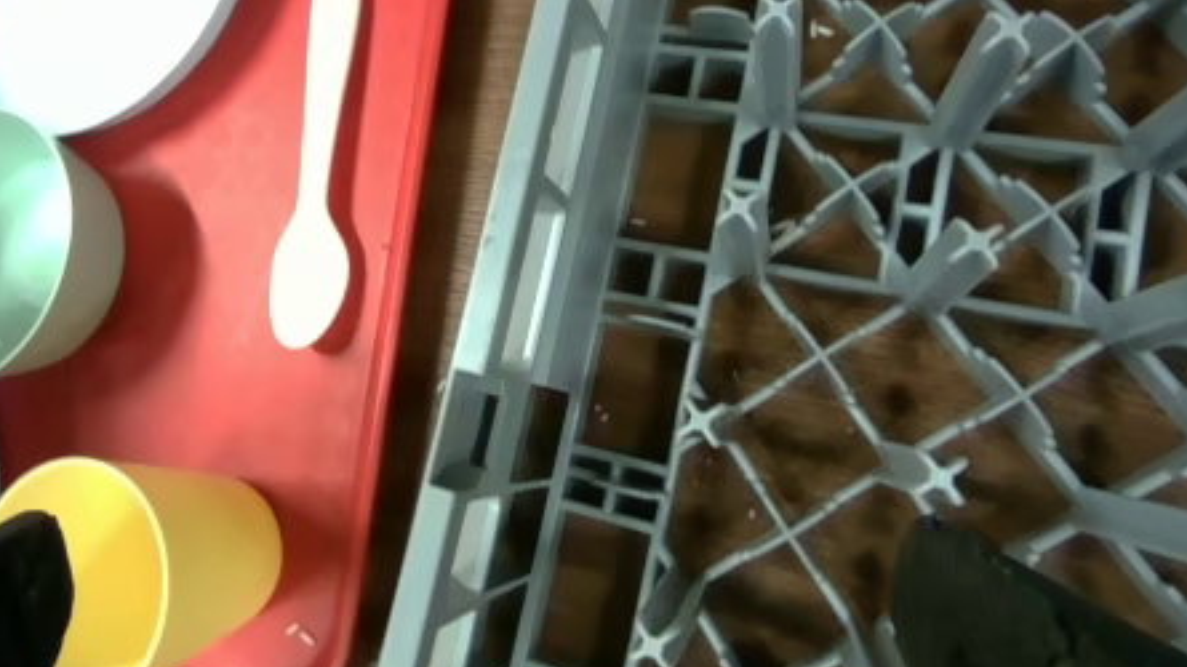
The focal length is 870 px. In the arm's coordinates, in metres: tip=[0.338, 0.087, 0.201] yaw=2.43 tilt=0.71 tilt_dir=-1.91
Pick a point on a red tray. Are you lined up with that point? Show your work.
Red tray: pixel (182, 390)
Where the gripper would land, going straight down: (663, 481)
Offset right in the image ≈ -0.195 m
Offset up in the image ≈ 0.032 m
Image right, in the arm's axes = (cos(yaw), sin(yaw)) = (cos(2.43), sin(2.43)) = (-0.757, 0.653)
Image up, in the arm's axes = (-sin(yaw), cos(yaw)) = (-0.653, -0.757)
Move = offset right · image right + offset up · image up = -0.195 · (-0.757, 0.653) + 0.032 · (-0.653, -0.757) = (0.127, -0.152) m
New position = tip + move = (0.338, 0.087) + (0.127, -0.152) = (0.465, -0.065) m
Distance to move = √(0.127² + (-0.152)²) = 0.198 m
Lined up (within 0.02 m)? 0.198 ≥ 0.02, so no
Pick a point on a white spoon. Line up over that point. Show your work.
White spoon: pixel (313, 265)
Where the gripper would land, going straight down: (663, 481)
Offset right in the image ≈ -0.131 m
Offset up in the image ≈ 0.078 m
Image right, in the arm's axes = (cos(yaw), sin(yaw)) = (cos(2.43), sin(2.43)) = (-0.757, 0.653)
Image up, in the arm's axes = (-sin(yaw), cos(yaw)) = (-0.653, -0.757)
Move = offset right · image right + offset up · image up = -0.131 · (-0.757, 0.653) + 0.078 · (-0.653, -0.757) = (0.048, -0.145) m
New position = tip + move = (0.338, 0.087) + (0.048, -0.145) = (0.386, -0.058) m
Distance to move = √(0.048² + (-0.145)²) = 0.153 m
Lined up before the move (within 0.02 m)? 0.153 ≥ 0.02, so no
